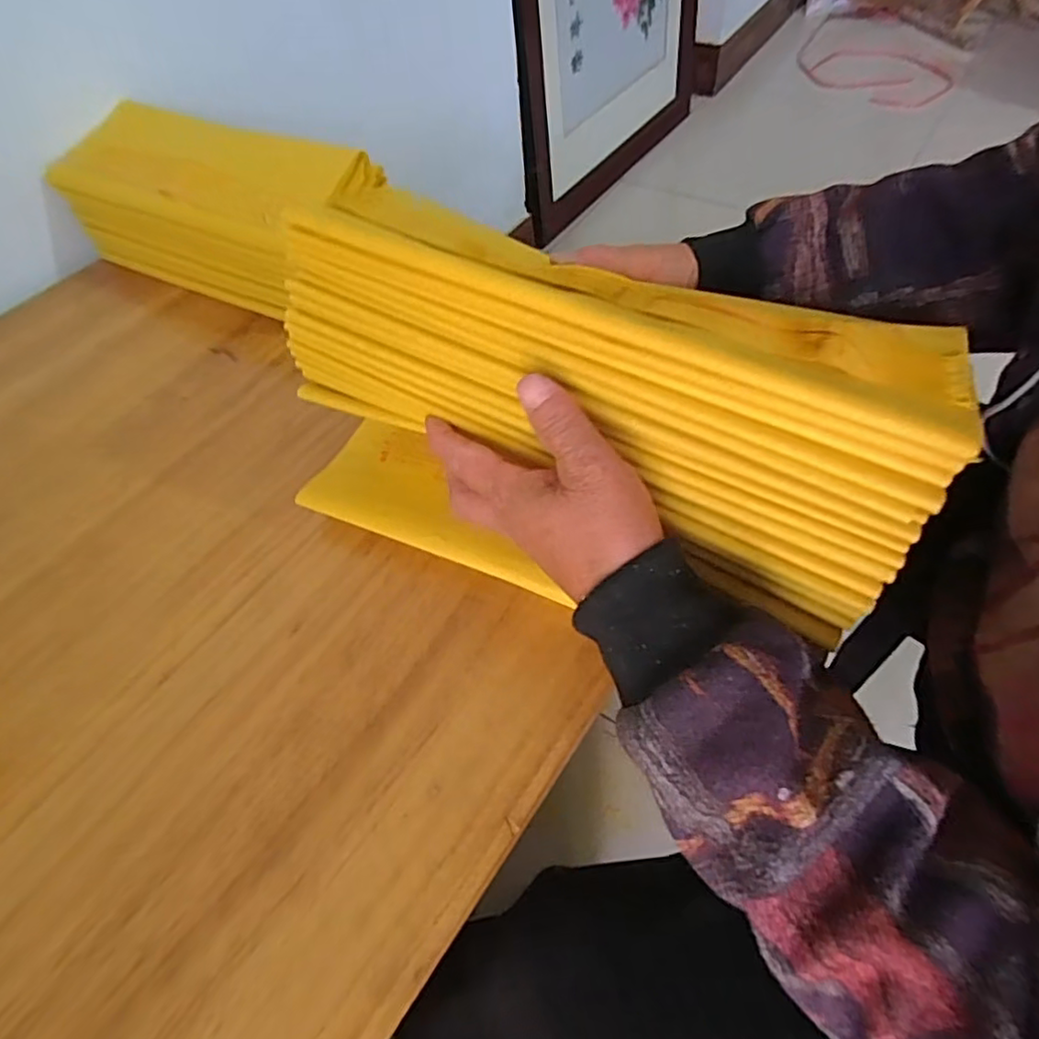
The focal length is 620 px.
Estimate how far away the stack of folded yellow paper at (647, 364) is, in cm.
34.0
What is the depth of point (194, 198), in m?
0.51
